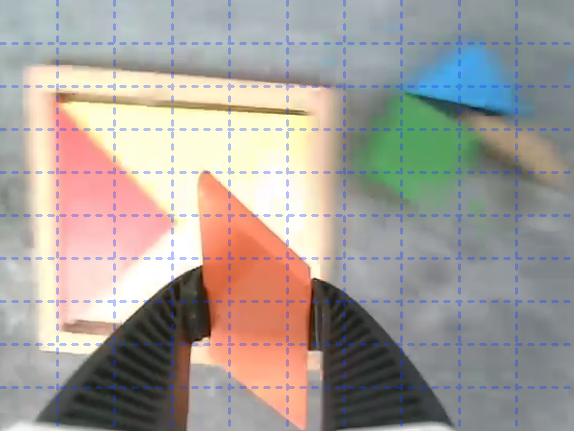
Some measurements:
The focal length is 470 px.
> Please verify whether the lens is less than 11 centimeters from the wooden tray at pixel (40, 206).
Nope
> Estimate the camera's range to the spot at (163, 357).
9.4 centimeters
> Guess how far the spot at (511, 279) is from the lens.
20.9 centimeters
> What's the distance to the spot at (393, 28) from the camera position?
18.7 centimeters
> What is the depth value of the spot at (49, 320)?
20.3 centimeters
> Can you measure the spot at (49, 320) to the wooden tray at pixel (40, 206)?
5.1 centimeters
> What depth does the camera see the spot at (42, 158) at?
18.9 centimeters
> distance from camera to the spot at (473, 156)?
19.8 centimeters
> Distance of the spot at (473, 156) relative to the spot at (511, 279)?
5.7 centimeters
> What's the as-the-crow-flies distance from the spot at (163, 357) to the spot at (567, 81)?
18.7 centimeters
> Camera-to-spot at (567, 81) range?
19.2 centimeters
